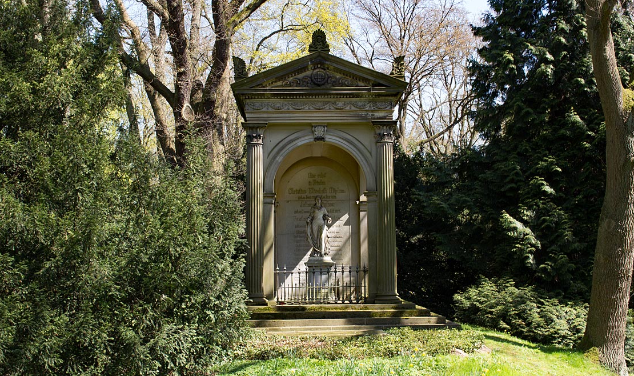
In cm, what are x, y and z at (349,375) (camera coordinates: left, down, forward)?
(-41, 236, 702)

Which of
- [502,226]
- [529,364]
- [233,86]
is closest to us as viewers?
[529,364]

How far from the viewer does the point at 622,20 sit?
1516 cm

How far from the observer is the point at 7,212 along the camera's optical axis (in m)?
5.91

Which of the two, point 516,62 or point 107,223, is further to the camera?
point 516,62

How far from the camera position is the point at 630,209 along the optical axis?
35.2ft

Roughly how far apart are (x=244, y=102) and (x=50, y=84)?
5.84 m

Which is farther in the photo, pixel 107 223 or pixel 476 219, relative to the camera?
pixel 476 219

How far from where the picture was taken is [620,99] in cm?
1098

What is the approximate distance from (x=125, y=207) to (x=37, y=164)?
3.53 feet

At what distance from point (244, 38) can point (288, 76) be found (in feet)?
25.8

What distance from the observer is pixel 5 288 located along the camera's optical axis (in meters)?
5.83

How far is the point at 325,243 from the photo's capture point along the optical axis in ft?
43.2

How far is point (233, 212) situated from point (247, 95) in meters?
5.05

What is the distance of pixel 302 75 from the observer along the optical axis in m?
12.4

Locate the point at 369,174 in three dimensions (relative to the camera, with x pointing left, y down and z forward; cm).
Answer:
(-116, -30, 1242)

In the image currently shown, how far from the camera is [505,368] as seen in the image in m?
7.64

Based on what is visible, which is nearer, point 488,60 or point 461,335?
point 461,335

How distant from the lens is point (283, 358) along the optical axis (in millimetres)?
7911

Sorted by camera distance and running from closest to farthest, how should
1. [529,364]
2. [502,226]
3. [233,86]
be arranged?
[529,364]
[233,86]
[502,226]

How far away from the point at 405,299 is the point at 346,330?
711 centimetres

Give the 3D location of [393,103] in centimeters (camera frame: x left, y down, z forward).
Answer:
(-169, -187, 1236)

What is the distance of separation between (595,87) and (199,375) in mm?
12857
